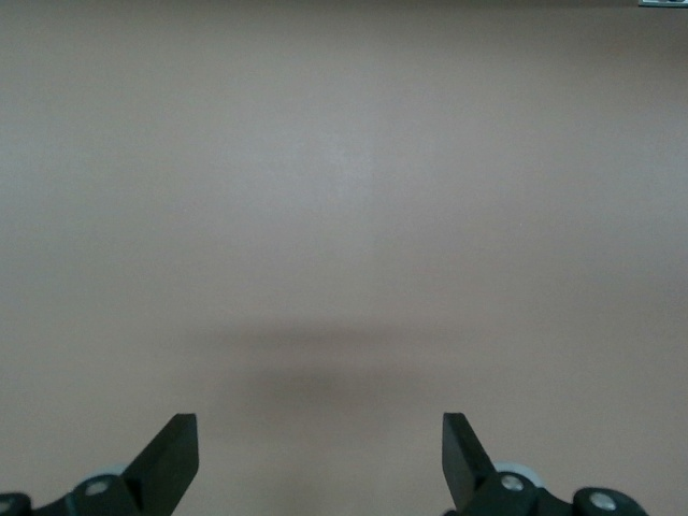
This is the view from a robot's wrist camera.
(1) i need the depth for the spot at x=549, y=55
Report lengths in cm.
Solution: Its depth is about 59.5 cm.
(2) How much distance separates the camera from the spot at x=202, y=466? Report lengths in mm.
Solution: Around 615 mm.
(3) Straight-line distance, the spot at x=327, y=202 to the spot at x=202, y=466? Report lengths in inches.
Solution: About 17.0 in, straight-line.
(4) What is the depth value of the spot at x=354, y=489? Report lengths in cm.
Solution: The depth is 62.9 cm.
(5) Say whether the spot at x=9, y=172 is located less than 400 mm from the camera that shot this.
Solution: no
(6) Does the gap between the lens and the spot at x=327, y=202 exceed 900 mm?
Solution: no
